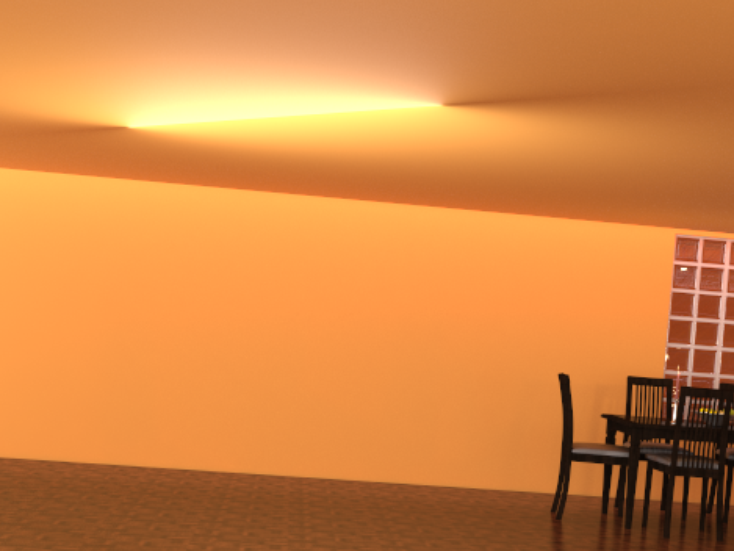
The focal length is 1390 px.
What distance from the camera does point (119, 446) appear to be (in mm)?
8600

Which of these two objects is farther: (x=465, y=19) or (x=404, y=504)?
(x=404, y=504)

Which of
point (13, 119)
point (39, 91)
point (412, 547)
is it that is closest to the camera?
point (39, 91)

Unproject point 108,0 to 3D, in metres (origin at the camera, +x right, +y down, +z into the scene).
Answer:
(-0.60, -0.64, 3.34)

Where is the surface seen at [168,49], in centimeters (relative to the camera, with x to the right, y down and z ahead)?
(-54, -61, 390)

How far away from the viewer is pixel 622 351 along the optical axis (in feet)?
28.8

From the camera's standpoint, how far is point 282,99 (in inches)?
182

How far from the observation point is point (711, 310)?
348 inches

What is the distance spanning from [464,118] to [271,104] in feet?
2.13

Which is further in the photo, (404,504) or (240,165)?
(404,504)

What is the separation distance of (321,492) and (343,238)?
5.42ft

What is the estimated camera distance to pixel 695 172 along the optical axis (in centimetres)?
559

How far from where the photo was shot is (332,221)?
28.6ft

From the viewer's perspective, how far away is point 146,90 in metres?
4.68

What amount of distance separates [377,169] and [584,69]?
293 centimetres

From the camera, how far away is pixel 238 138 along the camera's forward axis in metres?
5.79

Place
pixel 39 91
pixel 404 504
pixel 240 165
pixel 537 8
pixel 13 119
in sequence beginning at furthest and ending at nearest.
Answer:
pixel 404 504, pixel 240 165, pixel 13 119, pixel 39 91, pixel 537 8

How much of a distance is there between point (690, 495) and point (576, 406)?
3.13 feet

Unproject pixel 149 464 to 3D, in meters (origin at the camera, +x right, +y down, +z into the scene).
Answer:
(-1.34, 1.17, 8.61)

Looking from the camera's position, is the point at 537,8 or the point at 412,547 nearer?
the point at 537,8

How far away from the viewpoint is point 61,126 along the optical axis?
589cm

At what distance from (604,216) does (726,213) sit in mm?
957

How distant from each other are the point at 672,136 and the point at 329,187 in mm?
3181
